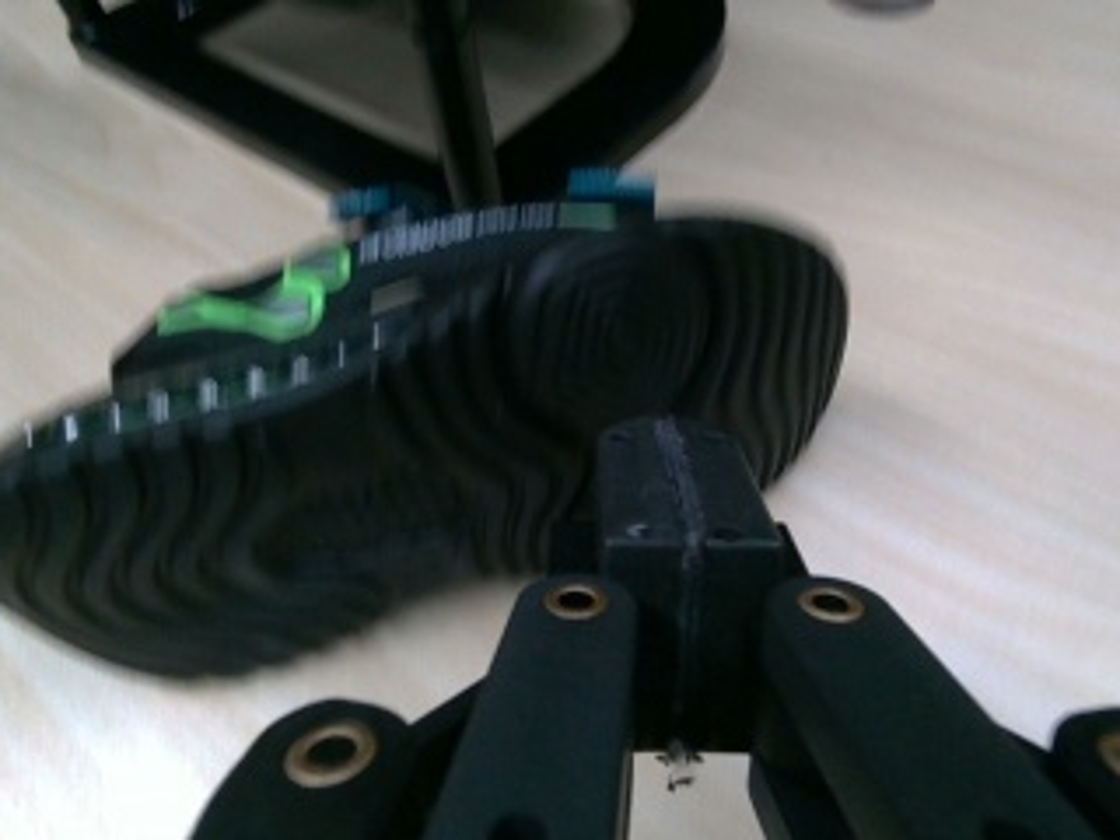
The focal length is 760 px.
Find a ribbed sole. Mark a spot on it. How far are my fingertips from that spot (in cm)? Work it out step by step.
Where the fingertips would meet: pixel (643, 463), depth: about 11.2 cm
Ribbed sole: pixel (204, 537), depth: about 13.9 cm
Ahead = object depth - fingertip depth = 13.9 - 11.2 = 2.7 cm
Right of the fingertips: about -7.8 cm
Down from the fingertips: about 1.5 cm
Straight-line distance = sqrt(ahead^2 + right^2 + down^2) = sqrt(2.7^2 + (-7.8)^2 + 1.5^2) = 8.4 cm
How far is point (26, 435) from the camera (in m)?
0.131
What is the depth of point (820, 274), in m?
0.155
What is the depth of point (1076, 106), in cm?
27.0
